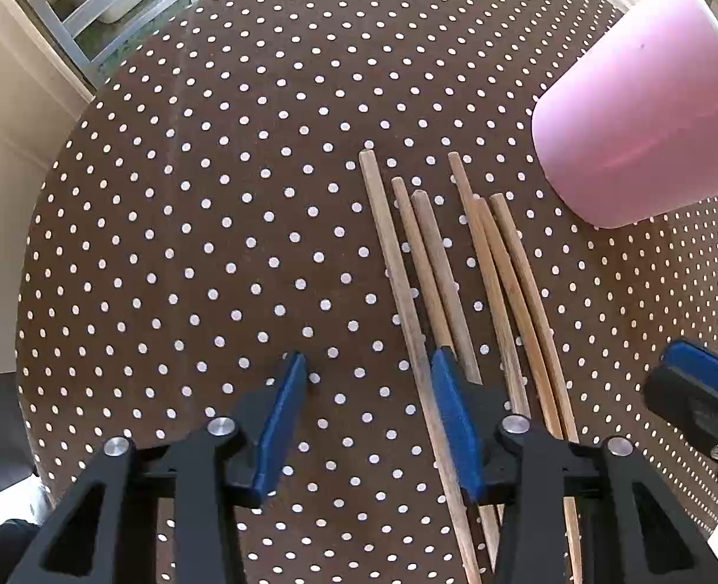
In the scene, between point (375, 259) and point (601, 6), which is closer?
point (375, 259)

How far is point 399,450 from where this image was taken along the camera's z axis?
120mm

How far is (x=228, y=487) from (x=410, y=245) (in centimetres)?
9.5

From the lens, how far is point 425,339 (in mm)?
124

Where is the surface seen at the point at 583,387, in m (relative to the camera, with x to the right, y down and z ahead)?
(0.095, 0.043, 0.129)

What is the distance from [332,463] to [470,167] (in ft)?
0.400

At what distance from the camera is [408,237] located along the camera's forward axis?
125mm

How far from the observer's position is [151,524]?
6.1cm

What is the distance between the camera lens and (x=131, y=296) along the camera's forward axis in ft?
0.370

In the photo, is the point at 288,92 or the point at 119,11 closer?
the point at 288,92

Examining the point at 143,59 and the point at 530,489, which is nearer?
the point at 530,489

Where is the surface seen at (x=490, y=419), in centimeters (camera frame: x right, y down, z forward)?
(3.3, 3.2, 8.3)

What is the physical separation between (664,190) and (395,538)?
163 millimetres

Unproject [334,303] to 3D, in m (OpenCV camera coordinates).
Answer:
(-0.008, 0.004, 0.121)

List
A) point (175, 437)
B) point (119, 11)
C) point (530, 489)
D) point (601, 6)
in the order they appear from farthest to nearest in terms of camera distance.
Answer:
point (119, 11) > point (601, 6) > point (175, 437) > point (530, 489)

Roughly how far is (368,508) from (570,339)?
4.07 inches

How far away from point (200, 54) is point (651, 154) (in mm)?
180

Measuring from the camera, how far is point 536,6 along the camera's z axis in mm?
148

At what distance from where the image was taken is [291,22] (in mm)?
128

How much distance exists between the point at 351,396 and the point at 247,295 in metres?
0.048

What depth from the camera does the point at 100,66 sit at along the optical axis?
0.471 metres

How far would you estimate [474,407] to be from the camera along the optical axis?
0.287 ft

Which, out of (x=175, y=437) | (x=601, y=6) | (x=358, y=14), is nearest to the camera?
(x=175, y=437)
